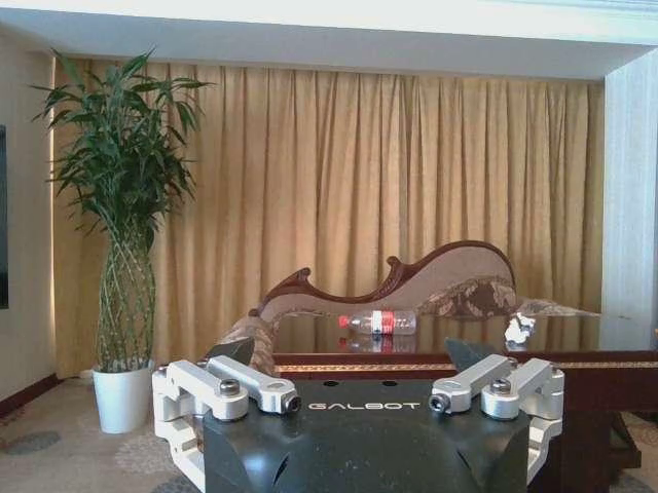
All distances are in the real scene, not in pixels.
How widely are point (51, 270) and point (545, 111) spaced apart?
397.0cm

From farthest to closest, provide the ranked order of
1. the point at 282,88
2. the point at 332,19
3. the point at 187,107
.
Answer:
the point at 282,88 > the point at 187,107 > the point at 332,19

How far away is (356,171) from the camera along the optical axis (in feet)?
10.307

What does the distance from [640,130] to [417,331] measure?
2.413m

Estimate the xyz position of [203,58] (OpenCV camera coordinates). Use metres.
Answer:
(-0.867, -1.324, 2.740)

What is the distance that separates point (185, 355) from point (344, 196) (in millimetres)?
1619

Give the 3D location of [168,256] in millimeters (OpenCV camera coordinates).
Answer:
(-1198, 31, 2982)

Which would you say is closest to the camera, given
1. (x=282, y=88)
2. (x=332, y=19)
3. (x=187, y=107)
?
(x=332, y=19)

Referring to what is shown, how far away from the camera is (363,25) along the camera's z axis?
226.6cm

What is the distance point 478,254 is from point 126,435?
234.5 centimetres

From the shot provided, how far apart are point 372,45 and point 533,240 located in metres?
1.980

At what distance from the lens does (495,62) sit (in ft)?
8.866

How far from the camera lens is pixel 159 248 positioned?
116.54 inches

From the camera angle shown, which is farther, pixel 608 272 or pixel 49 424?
pixel 608 272

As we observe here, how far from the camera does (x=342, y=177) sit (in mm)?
3087

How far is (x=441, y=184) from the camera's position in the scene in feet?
10.542

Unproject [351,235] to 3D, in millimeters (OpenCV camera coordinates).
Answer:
(159, -126, 3133)

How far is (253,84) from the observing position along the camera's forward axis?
9.913ft

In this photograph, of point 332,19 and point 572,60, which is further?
point 572,60

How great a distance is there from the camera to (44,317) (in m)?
2.828

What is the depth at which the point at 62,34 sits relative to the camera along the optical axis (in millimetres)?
2420

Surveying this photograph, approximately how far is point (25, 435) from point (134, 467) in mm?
800

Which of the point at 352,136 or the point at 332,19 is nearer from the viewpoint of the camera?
the point at 332,19
